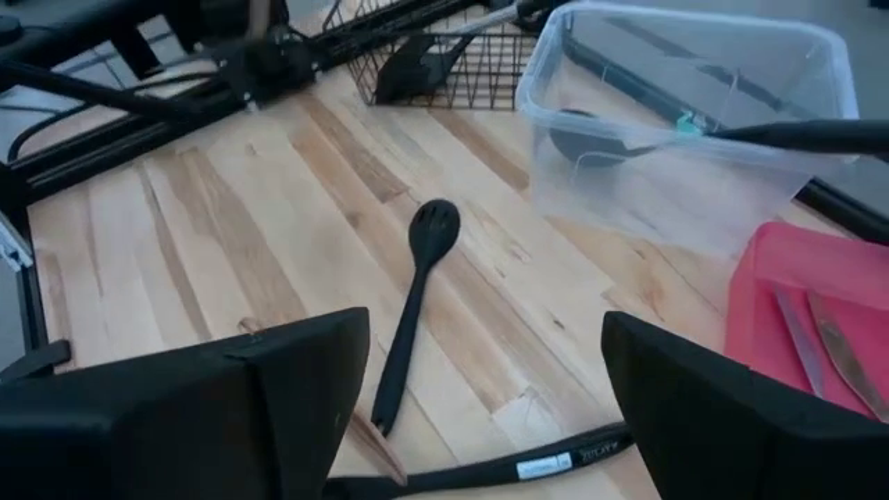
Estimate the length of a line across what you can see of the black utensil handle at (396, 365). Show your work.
Real span: about 15.9 cm
Edges: (379, 429), (423, 269)
Span in the image = sqrt((423 - 379)^2 + (429 - 269)^2) = 166 px
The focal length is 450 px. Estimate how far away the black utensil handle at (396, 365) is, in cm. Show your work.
Depth = focal length * real span / span in the image = 450 * 15.9 / 166 = 43.1 cm
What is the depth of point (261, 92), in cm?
64.8
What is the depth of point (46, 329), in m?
0.472
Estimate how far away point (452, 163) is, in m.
0.557
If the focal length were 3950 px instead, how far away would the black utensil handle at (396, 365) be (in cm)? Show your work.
Depth = focal length * real span / span in the image = 3950 * 15.9 / 166 = 378.3 cm
